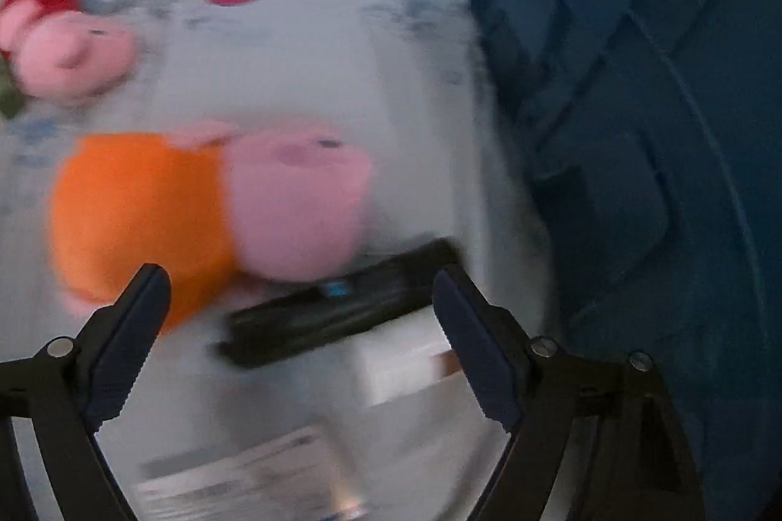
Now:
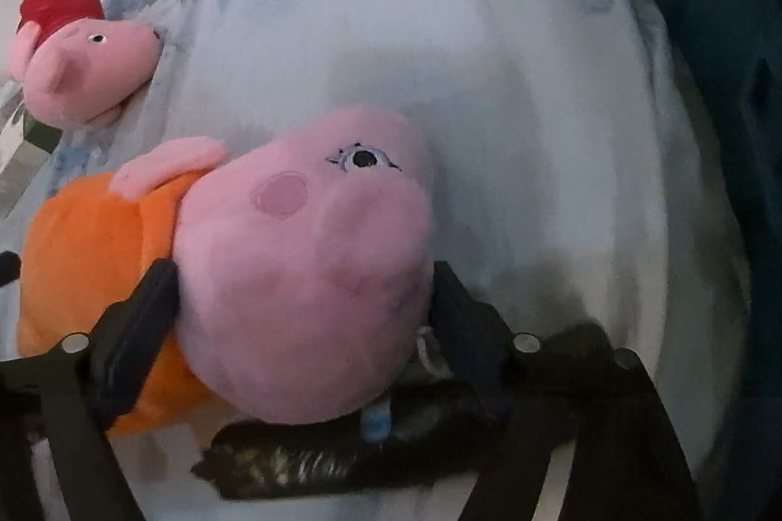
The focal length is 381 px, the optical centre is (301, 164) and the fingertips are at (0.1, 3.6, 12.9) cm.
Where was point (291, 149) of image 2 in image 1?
[285, 133]
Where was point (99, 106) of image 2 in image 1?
[89, 88]
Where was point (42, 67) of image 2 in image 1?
[57, 43]
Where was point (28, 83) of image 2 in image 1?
[32, 54]
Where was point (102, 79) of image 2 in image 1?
[99, 66]
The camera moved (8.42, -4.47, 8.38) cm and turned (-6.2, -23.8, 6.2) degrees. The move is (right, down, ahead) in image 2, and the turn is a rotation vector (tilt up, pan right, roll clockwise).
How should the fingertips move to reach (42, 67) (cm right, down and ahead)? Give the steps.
Match in image 1: (57, 43)
Lens distortion: large, but it has little effect on this depth
Without the rotation = (57, 43) rotated by (6.2, 23.8, -6.2) degrees = (226, 35)
Parallax in x = 226 - 42 = 184 px
Pixels from centre = 226 - 301 = -75 px
Depth = (focal length × move right - pixels from centre × move ahead) / parallax = (381 × 8.42 - (-75) × 8.38) / 184 = (3208.02 - (-628.5)) / 184 = 3836.52 / 184 = 20.9 cm
Right of the camera ≈ -17.7 cm
Down from the camera ≈ -6.6 cm
From the fingertips = (right, down, depth) - fingertips = (-17.7, -6.6, 20.9) - (0.1, 3.6, 12.9) = (-17.8, -10.2, 8.0) cm
Would closing now pinch that exact spot? no
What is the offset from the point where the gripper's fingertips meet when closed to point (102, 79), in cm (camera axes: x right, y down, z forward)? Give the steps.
Match in image 1: (99, 66)
Lens distortion: large, but it has little effect on this depth
Without the rotation = (99, 66) rotated by (6.2, 23.8, -6.2) degrees = (260, 48)
Parallax in x = 260 - 102 = 158 px
Pixels from centre = 260 - 301 = -41 px
Depth = (focal length × move right - pixels from centre × move ahead) / parallax = (381 × 8.42 - (-41) × 8.38) / 158 = (3208.02 - (-343.58)) / 158 = 3551.6 / 158 = 22.5 cm
Right of the camera ≈ -13.3 cm
Down from the camera ≈ -5.7 cm
From the fingertips = (right, down, depth) - fingertips = (-13.3, -5.7, 22.5) - (0.1, 3.6, 12.9) = (-13.4, -9.3, 9.6) cm
Would closing now pinch that exact spot? no
